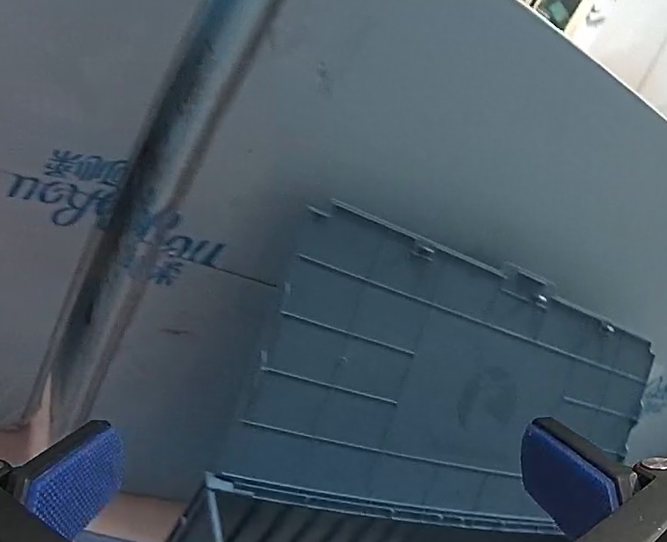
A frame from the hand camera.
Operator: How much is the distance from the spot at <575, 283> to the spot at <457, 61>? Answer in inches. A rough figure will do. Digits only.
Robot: 5
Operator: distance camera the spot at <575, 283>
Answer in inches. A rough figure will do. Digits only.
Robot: 12
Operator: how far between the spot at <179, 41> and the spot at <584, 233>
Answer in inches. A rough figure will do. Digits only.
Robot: 8
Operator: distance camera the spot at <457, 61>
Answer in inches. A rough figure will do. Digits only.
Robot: 9
